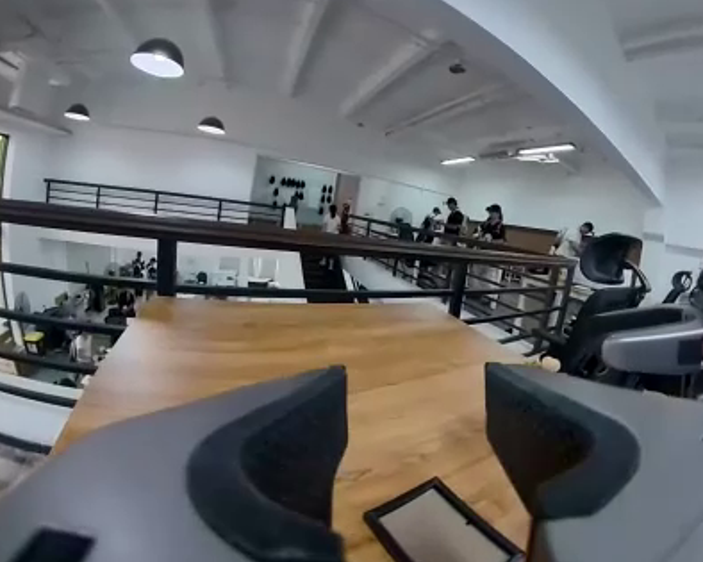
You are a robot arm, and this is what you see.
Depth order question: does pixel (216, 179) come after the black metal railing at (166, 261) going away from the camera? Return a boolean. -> true
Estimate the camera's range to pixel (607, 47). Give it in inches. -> 49.8 inches
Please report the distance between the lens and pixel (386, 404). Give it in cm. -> 48.6 centimetres
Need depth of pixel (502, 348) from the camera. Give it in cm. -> 72.6 centimetres
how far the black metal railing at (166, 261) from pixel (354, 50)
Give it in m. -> 4.096 metres
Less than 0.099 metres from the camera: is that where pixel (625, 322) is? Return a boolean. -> false
